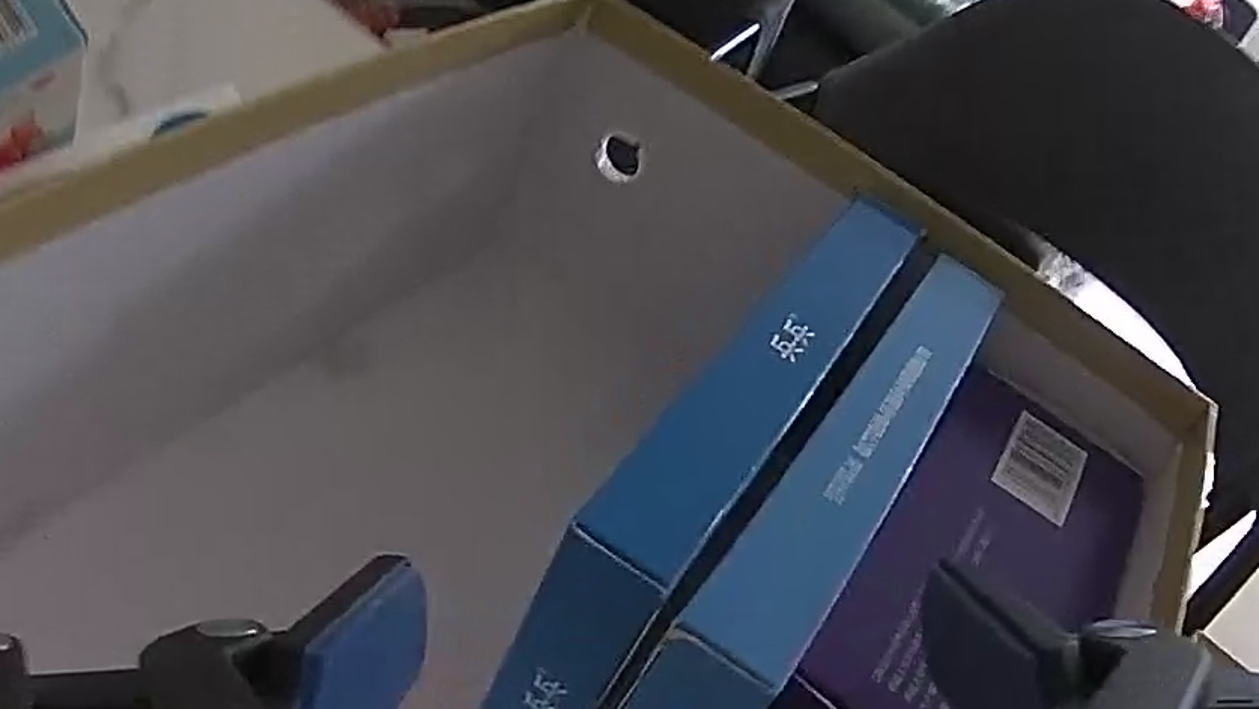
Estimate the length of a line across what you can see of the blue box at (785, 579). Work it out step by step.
Actual size ≈ 2.3 cm
Edges: (734, 542), (829, 612)
Size in pixels = sqrt((829 - 734)^2 + (612 - 542)^2) = 118 px
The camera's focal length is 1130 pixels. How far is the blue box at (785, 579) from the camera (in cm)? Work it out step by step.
Depth = focal length * actual size / size in pixels = 1130 * 2.3 / 118 = 22.0 cm
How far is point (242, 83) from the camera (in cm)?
44.6
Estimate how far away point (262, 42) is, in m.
0.472
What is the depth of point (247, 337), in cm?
31.2
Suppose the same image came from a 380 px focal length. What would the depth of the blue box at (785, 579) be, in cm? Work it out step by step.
Depth = focal length * actual size / size in pixels = 380 * 2.3 / 118 = 7.4 cm
